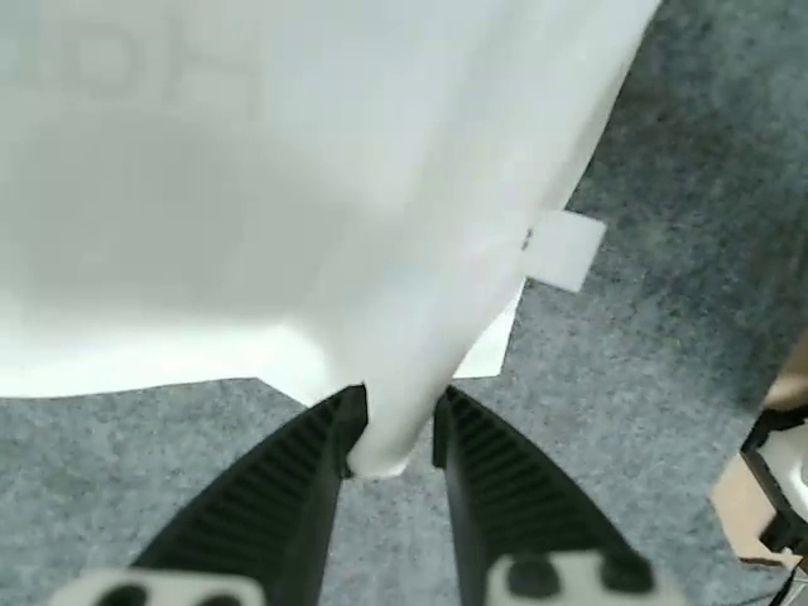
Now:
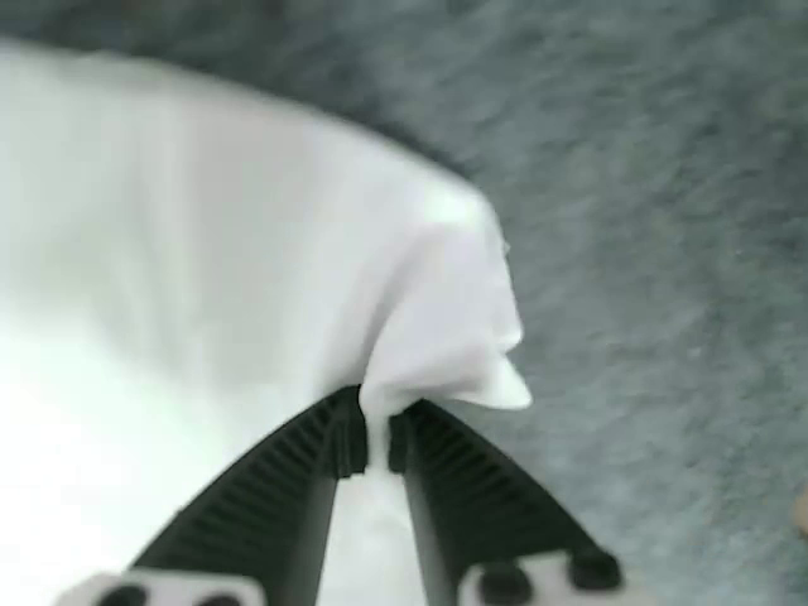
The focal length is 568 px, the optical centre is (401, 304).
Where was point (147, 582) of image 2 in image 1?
on the gripper
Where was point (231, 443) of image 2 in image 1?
out of view
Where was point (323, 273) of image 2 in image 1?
out of view
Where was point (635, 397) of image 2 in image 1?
out of view
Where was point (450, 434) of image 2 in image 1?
on the gripper
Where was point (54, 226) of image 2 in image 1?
out of view
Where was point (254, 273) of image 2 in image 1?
out of view
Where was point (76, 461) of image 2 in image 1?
out of view
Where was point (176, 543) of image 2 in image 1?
on the gripper
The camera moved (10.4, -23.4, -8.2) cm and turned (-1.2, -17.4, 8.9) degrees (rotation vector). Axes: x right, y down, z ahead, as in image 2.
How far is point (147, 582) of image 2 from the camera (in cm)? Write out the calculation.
Same point in image 1: it moves with the camera, so can't triangulate
Depth: about 7.2 cm
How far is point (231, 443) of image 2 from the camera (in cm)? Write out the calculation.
Same point in image 1: out of view, so can't triangulate
Depth: about 13.3 cm
